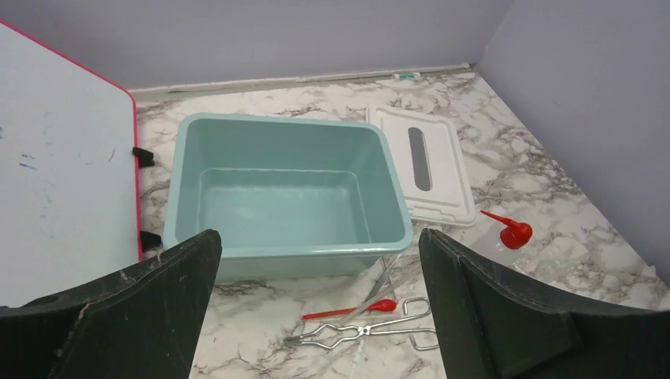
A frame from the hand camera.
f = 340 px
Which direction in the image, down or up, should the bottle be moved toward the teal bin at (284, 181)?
Up.

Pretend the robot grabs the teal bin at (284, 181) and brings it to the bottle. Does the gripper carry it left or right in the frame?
Right.

